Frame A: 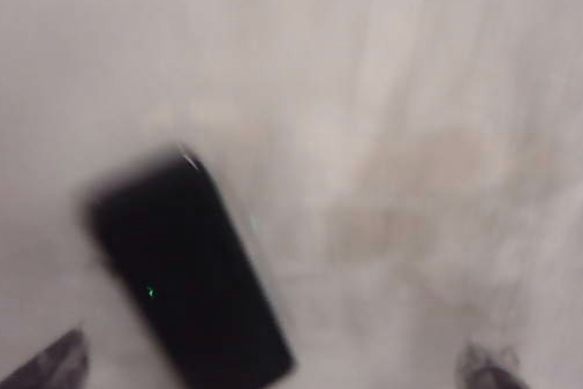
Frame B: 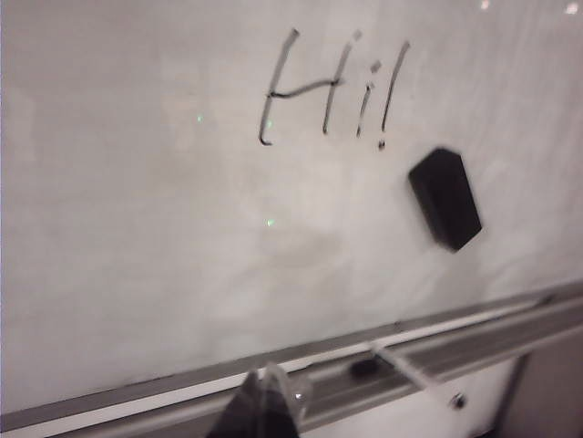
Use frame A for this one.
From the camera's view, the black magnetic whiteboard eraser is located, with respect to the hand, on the left.
